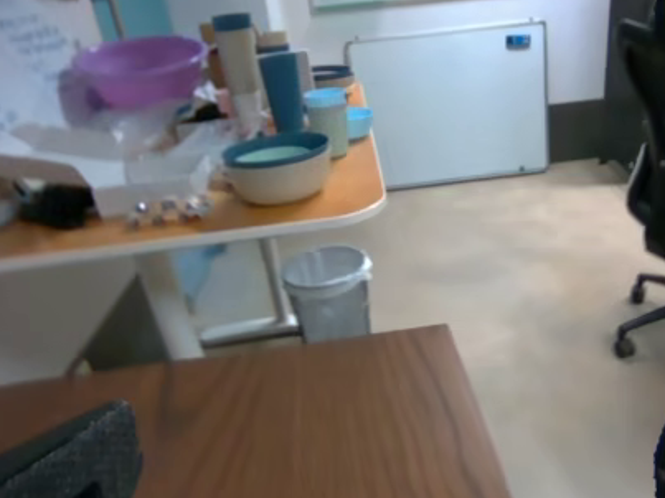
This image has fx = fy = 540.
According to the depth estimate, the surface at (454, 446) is 15 in from the camera.
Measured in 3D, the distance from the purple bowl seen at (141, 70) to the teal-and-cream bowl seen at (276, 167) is 28 in.
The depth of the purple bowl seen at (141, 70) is 52 in.
